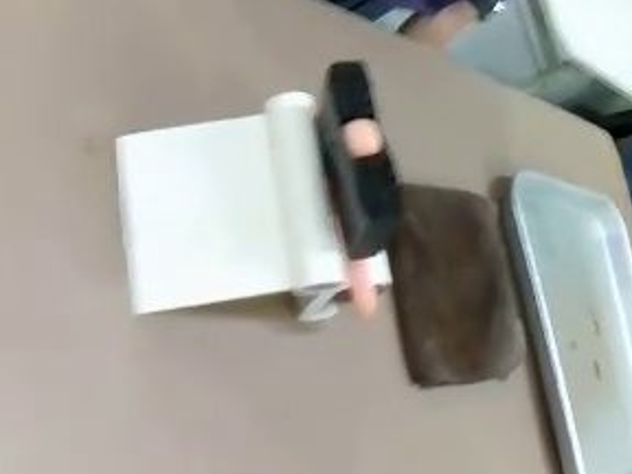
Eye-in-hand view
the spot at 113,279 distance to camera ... 0.415 metres.
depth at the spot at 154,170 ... 0.437 metres.
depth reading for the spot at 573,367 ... 0.784 metres.
